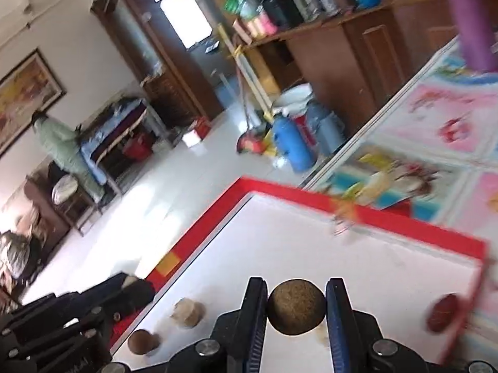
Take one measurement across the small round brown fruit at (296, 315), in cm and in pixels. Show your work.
Real size ≈ 2.1 cm
Edges: (296, 279), (296, 335)
Size in the image = 335 - 279 = 56 px
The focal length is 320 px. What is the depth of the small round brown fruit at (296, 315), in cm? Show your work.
Depth = focal length × real size / size in the image = 320 × 2.1 / 56 = 12.0 cm
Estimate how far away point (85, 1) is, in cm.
323.8
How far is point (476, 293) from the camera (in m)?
0.183
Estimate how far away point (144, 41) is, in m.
3.596
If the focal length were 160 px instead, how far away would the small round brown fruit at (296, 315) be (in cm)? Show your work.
Depth = focal length × real size / size in the image = 160 × 2.1 / 56 = 6.0 cm
